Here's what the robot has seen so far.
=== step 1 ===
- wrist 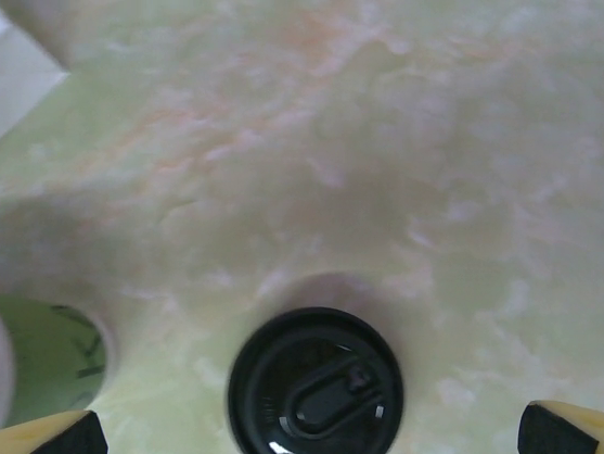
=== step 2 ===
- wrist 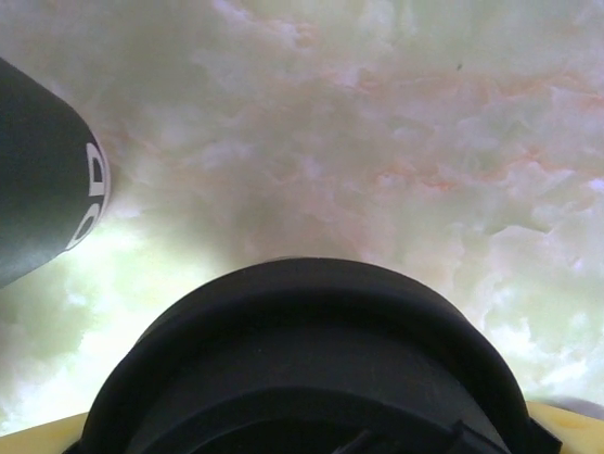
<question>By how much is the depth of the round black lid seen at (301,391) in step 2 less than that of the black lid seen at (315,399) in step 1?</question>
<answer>0.138 meters</answer>
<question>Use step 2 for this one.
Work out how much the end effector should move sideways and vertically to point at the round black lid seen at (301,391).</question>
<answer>0.002 meters to the left, 0.031 meters up</answer>
